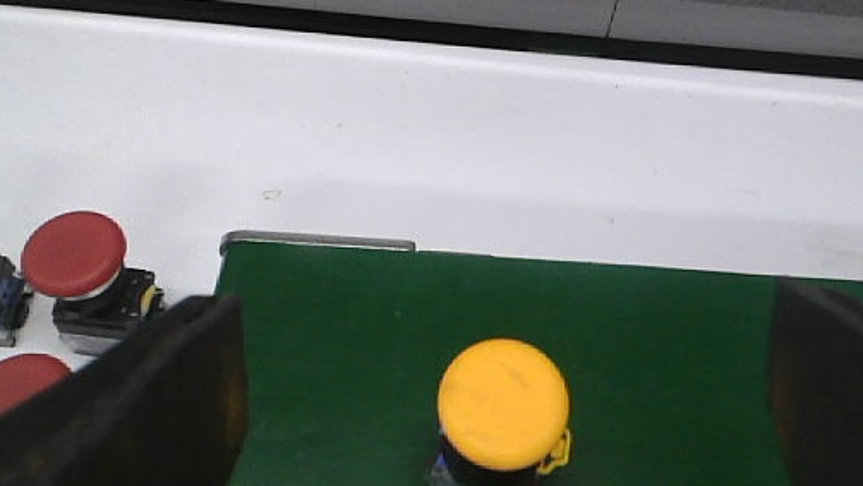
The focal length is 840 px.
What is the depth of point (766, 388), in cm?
32.8
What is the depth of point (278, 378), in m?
0.314
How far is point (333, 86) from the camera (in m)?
0.486
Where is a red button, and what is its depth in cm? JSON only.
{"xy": [76, 253], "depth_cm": 32.7}
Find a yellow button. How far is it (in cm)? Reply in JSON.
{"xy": [501, 402], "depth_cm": 25.4}
